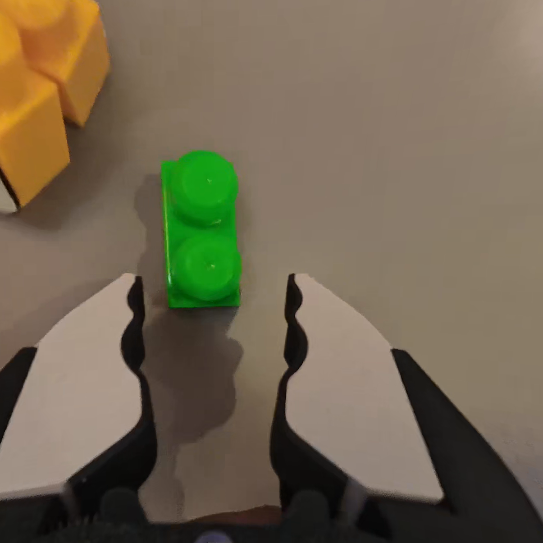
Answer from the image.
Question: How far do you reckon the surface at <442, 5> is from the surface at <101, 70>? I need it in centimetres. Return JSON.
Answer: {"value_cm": 18.9}

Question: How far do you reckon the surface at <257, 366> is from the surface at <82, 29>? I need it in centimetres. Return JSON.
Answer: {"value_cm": 15.4}

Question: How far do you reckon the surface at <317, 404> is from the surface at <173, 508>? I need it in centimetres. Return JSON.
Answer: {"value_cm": 12.9}

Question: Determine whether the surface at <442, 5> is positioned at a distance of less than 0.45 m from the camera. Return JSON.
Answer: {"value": true}

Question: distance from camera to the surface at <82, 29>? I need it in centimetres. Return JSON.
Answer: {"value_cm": 12.9}

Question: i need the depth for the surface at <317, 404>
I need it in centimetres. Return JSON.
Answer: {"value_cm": 7.6}

